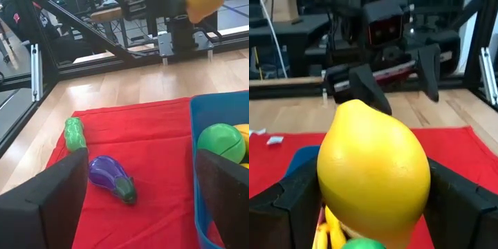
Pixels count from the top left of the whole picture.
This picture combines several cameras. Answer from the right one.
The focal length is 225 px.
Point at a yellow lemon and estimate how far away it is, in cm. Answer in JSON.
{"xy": [372, 169], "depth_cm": 7.7}
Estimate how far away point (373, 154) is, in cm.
7.8
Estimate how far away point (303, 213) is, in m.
0.070
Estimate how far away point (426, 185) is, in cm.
8.2
